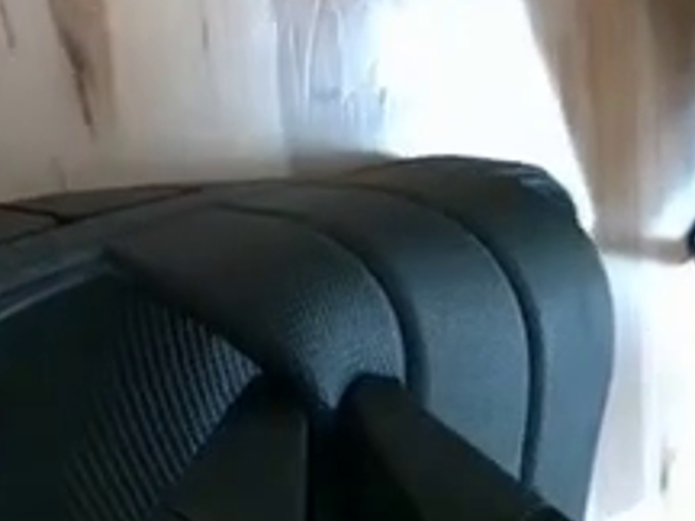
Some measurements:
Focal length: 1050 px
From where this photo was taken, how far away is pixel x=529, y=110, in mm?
315
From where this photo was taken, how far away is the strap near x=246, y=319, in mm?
104
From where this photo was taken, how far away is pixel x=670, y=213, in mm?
397
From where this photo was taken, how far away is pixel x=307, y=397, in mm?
98
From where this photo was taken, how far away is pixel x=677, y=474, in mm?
432
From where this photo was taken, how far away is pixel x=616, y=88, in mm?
353
